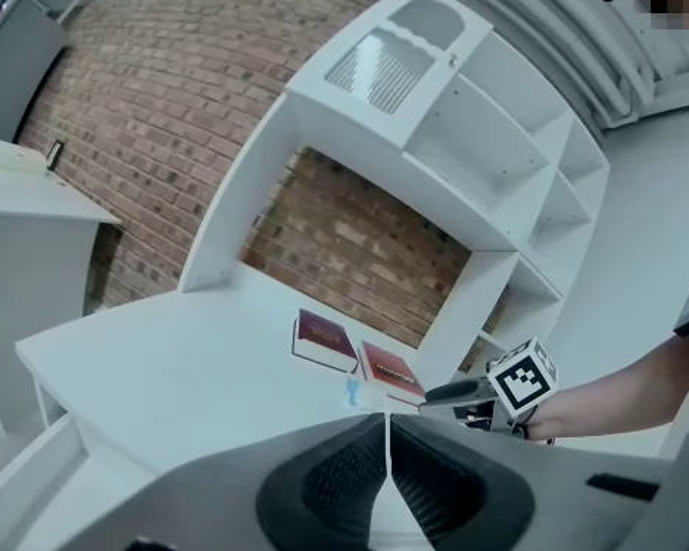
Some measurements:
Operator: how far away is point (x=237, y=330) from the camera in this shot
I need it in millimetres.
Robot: 456 millimeters
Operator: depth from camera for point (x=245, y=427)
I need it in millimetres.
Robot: 230 millimeters
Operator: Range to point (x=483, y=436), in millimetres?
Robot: 58 millimeters
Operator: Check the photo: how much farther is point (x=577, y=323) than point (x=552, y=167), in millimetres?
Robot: 170 millimeters
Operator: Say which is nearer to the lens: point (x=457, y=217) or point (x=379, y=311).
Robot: Point (x=457, y=217)
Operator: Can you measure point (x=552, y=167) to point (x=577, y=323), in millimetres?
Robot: 710 millimeters
